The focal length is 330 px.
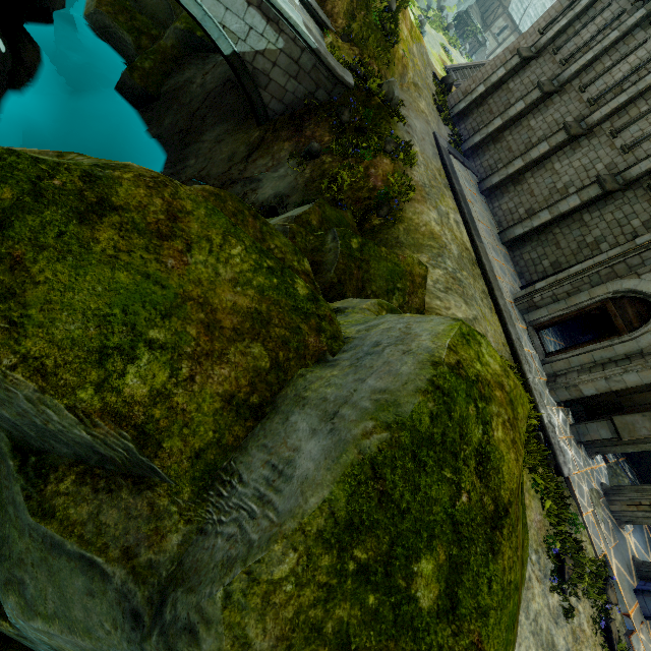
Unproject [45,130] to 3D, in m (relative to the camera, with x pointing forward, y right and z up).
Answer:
(13.80, -11.88, 8.26)

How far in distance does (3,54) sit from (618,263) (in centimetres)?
2271

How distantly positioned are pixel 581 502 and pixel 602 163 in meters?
14.0

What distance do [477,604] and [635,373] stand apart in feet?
40.1

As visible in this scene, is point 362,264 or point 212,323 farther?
point 362,264

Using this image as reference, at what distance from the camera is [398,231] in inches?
463

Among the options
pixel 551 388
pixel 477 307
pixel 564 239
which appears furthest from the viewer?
pixel 564 239

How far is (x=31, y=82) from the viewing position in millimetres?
12820

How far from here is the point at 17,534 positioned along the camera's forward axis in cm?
243

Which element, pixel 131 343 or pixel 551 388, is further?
pixel 551 388

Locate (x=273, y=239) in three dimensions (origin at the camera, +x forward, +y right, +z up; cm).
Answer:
(590, -95, 156)

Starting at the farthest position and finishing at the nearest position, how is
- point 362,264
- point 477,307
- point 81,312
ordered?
point 477,307
point 362,264
point 81,312

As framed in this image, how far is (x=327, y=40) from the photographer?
13.0 m

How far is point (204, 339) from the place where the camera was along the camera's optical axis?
10.1 ft

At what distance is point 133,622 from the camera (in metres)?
2.08

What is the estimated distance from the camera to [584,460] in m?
11.6

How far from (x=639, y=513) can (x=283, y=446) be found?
1433 centimetres

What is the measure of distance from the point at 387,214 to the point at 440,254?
7.97ft

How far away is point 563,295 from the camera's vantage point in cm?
1266

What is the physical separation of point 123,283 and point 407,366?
253cm

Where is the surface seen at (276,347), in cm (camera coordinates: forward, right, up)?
(340, -52, -23)

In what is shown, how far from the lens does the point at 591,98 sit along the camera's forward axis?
15.1m

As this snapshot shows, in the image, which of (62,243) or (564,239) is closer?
(62,243)
